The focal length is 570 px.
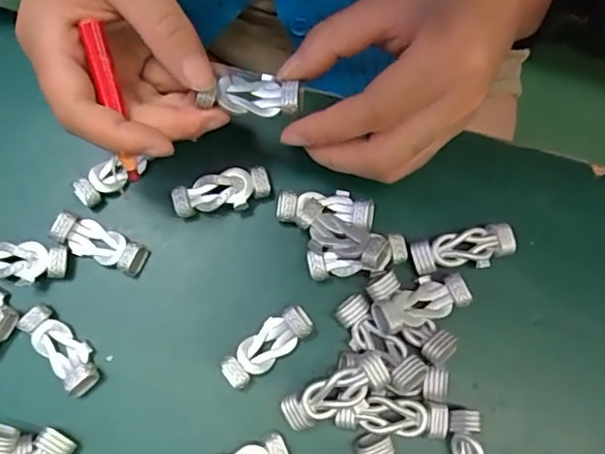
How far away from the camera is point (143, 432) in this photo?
0.783 feet

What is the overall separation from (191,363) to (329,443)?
68mm

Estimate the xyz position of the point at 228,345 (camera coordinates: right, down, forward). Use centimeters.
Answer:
(-3.2, 5.2, 24.7)

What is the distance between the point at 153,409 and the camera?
0.241 m

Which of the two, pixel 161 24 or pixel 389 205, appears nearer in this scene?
pixel 161 24

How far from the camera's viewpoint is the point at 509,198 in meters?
0.262

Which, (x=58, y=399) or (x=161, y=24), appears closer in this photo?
(x=161, y=24)

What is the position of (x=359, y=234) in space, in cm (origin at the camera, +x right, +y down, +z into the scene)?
(2.5, 0.3, 24.7)

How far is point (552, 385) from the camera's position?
0.251 metres

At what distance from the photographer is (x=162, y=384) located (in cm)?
24.4

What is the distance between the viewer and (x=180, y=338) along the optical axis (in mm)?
247

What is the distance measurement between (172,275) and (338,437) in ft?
0.332

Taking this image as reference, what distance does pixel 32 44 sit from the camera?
20.9 centimetres

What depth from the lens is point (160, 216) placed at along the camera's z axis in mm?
260

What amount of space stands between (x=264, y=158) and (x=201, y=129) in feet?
0.167

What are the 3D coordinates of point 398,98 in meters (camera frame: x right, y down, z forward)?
(0.034, -0.046, 0.202)

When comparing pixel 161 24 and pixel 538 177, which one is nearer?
pixel 161 24

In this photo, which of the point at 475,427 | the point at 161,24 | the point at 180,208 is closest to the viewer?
the point at 161,24

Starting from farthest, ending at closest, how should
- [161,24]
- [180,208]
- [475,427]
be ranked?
[180,208], [475,427], [161,24]

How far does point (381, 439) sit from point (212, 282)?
0.098 metres

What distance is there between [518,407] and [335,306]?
0.091 meters

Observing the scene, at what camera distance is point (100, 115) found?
0.207m

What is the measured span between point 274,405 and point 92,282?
98mm
